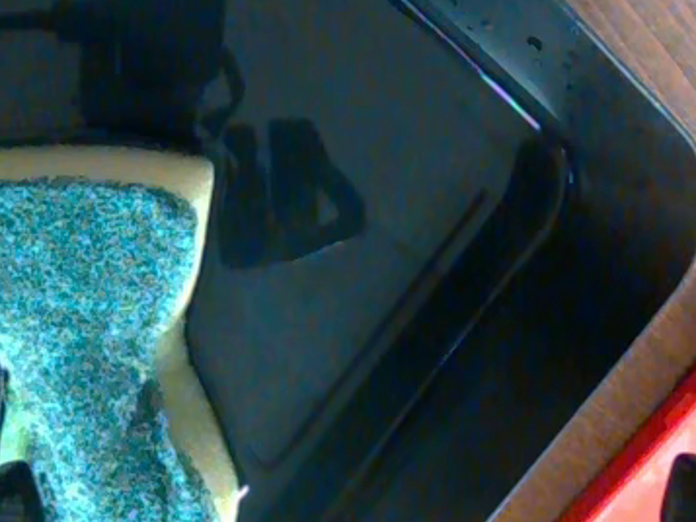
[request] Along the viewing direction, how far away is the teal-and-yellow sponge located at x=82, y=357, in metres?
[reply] around 0.116 metres
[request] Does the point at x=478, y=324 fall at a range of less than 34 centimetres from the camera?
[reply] yes
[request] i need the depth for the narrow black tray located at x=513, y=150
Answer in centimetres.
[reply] around 16.1 centimetres
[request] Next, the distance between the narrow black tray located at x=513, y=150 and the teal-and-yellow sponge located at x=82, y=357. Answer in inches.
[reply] around 4.4 inches
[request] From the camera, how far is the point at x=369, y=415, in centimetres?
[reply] around 17.6 centimetres
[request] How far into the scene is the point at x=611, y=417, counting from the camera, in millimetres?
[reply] around 207 millimetres
